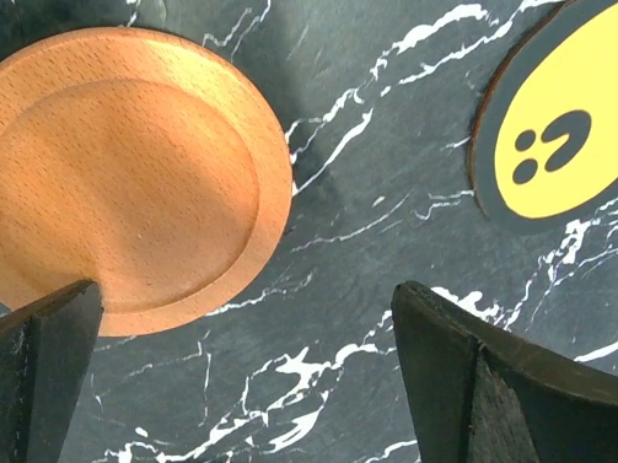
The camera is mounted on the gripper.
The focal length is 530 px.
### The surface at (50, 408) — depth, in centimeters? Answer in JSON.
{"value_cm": 11.5}

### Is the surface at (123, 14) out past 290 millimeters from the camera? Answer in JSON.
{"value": false}

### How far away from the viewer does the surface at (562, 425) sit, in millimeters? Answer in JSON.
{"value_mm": 68}

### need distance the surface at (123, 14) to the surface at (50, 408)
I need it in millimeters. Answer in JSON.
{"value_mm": 91}

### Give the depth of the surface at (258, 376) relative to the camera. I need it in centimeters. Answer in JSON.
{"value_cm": 19.9}

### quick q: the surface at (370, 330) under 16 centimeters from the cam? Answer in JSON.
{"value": false}

